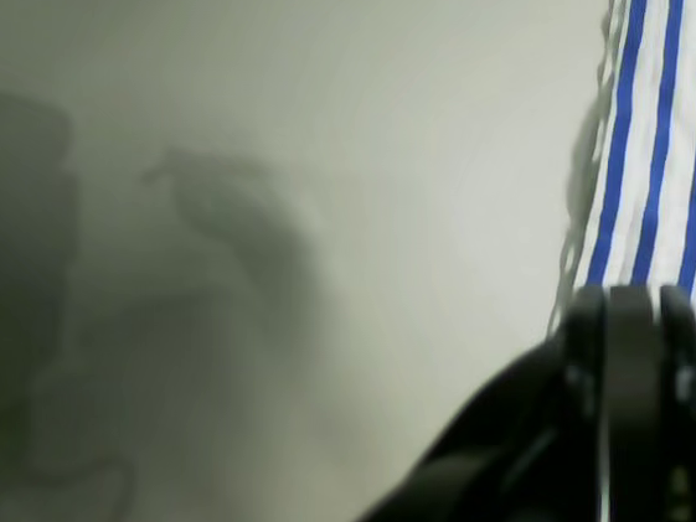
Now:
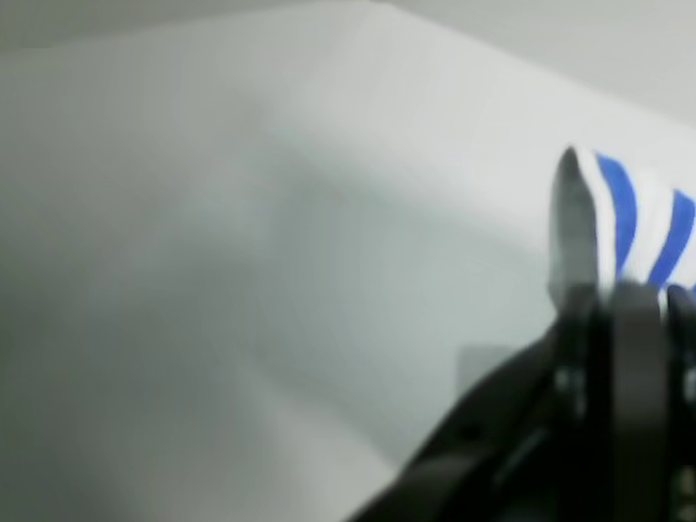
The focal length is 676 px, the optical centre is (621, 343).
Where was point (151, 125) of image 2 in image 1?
out of view
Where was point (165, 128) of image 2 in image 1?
out of view
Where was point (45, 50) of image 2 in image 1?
out of view
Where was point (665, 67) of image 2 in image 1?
out of view
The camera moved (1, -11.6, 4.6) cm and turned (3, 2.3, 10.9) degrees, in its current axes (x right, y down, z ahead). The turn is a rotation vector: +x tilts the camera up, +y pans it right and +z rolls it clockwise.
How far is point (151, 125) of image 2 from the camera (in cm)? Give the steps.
Match in image 1: out of view, so can't triangulate
Estimated depth ~ 24.0 cm
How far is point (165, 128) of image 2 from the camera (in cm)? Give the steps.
Match in image 1: out of view, so can't triangulate
Estimated depth ~ 24.0 cm
